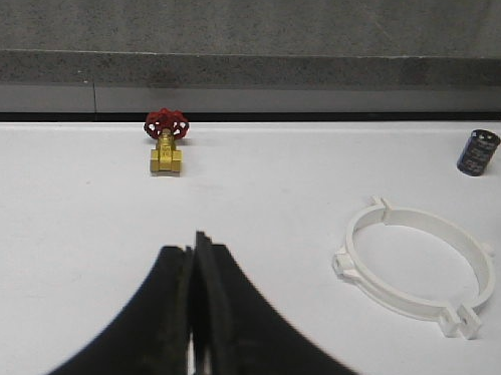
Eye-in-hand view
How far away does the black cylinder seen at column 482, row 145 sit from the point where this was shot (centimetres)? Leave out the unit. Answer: 52.8
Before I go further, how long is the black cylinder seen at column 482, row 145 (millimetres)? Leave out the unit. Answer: 51
